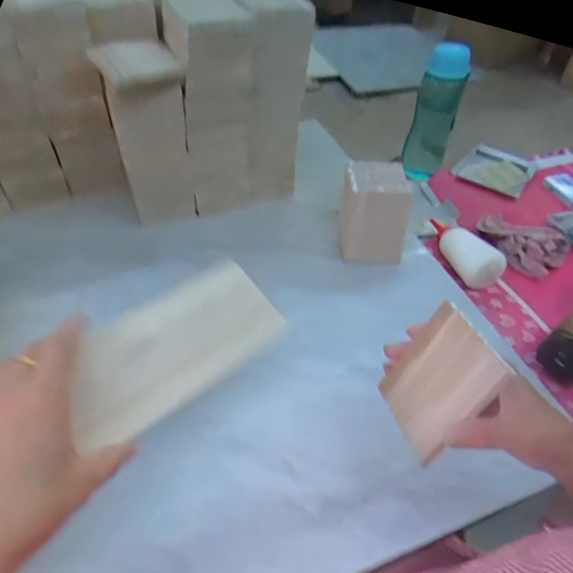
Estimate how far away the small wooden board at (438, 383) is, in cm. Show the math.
Edge pixels: (399, 429), (487, 343)
Physical span ≈ 10.2 cm
Span in the image = √((487 − 399)² + (429 − 343)²) = 123 px
Focal length ≈ 440 px
Depth = focal length × physical span / span in the image = 440 × 10.2 / 123 = 36.5 cm
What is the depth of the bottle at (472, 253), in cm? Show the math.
Edge pixels: (430, 220), (505, 270)
Physical span ≈ 13.9 cm
Span in the image = √((505 − 430)² + (270 − 220)²) = 90 px
Depth = focal length × physical span / span in the image = 440 × 13.9 / 90 = 68.0 cm
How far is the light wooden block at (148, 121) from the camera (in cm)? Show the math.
Edge pixels: (128, 41), (185, 218)
Physical span ≈ 26.2 cm
Span in the image = √((185 − 128)² + (218 − 41)²) = 186 px
Depth = focal length × physical span / span in the image = 440 × 26.2 / 186 = 62.0 cm
